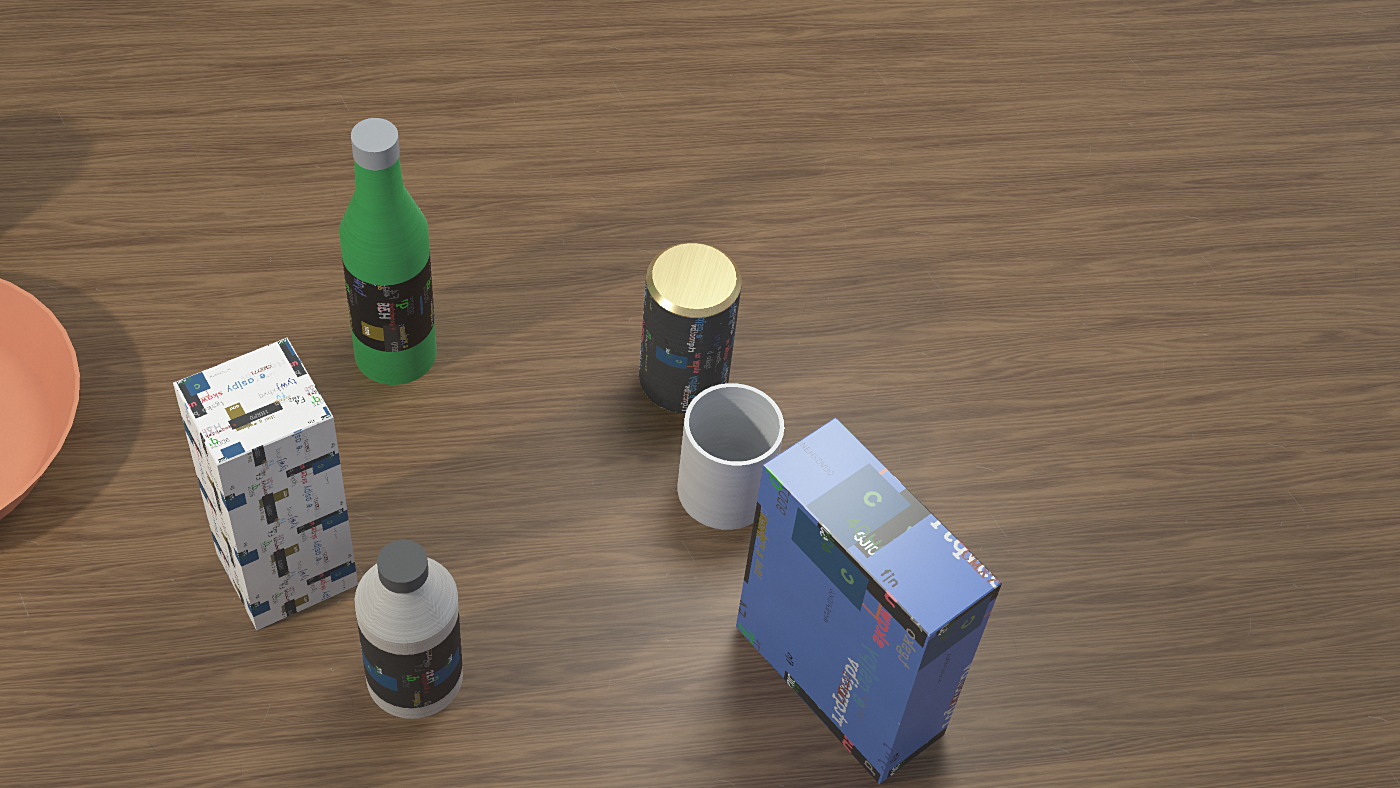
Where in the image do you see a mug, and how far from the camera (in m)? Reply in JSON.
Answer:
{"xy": [727, 436], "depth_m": 1.384}

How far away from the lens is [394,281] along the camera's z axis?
1.32m

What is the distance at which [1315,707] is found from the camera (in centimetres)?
131.2

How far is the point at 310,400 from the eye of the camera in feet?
3.81

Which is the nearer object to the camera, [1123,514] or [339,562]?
[339,562]

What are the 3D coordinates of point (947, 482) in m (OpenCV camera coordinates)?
(0.178, 0.064, 1.399)

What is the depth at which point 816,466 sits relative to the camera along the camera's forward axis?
3.801ft

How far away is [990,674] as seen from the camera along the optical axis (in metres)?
1.31

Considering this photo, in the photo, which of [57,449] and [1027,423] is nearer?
[57,449]

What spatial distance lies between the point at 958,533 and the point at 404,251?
0.43 meters

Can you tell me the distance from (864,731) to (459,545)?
0.31m

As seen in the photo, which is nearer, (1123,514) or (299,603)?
(299,603)

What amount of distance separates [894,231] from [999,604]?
339 millimetres

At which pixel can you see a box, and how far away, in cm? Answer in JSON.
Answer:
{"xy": [861, 598], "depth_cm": 114.2}

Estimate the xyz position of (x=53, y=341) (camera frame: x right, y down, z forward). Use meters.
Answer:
(-0.457, -0.037, 1.376)

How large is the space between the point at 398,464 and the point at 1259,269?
0.69 metres

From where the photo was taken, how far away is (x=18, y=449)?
1357 millimetres

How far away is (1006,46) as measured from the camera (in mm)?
1667

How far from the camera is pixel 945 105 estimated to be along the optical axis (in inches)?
63.81
